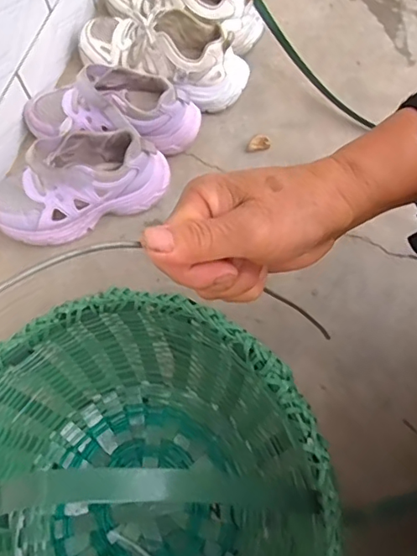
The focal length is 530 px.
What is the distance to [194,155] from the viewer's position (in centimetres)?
67.8

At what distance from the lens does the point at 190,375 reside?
1.706ft

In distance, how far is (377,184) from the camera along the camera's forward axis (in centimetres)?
27.8

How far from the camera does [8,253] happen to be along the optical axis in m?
0.631

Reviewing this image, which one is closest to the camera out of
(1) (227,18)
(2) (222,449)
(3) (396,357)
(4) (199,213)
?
(4) (199,213)

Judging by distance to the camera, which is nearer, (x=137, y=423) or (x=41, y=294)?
(x=137, y=423)

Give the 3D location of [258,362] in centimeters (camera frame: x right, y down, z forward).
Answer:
(3.8, 6.5, 40.9)

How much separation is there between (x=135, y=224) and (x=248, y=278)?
370 millimetres

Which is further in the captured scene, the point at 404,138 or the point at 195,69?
the point at 195,69

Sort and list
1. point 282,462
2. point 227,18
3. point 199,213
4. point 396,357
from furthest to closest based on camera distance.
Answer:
1. point 227,18
2. point 396,357
3. point 282,462
4. point 199,213

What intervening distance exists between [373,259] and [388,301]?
5.3cm

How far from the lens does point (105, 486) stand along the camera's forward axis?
27.1 centimetres

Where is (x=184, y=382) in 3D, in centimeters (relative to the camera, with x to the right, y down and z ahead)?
(-2.4, 10.4, 53.1)

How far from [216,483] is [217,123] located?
19.98 inches

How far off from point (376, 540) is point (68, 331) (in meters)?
0.353

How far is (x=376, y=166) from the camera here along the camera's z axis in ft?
0.913

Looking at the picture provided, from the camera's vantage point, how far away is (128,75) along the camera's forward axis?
63.4cm

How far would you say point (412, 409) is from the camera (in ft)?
1.861

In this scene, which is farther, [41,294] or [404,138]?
[41,294]

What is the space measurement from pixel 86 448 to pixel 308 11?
0.669 meters

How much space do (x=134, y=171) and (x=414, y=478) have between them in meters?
0.437

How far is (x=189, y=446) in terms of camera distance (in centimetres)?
53.7

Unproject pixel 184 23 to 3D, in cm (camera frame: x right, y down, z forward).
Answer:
(-3.1, -33.0, 66.1)
